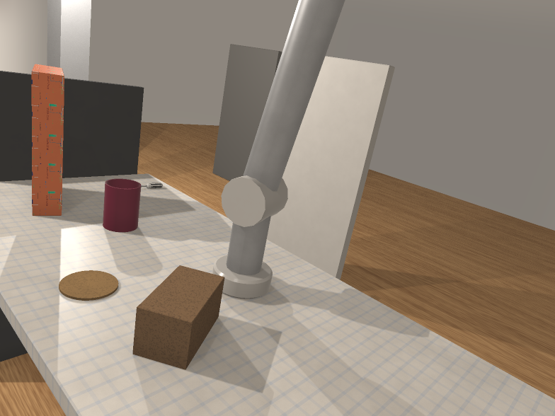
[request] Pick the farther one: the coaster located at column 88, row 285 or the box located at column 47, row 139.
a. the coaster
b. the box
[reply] b
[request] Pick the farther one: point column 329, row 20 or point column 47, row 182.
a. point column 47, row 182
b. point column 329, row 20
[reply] a
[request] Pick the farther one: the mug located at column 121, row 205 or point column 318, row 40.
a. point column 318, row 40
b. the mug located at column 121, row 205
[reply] b
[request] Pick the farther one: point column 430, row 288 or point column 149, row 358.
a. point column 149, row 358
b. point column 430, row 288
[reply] b
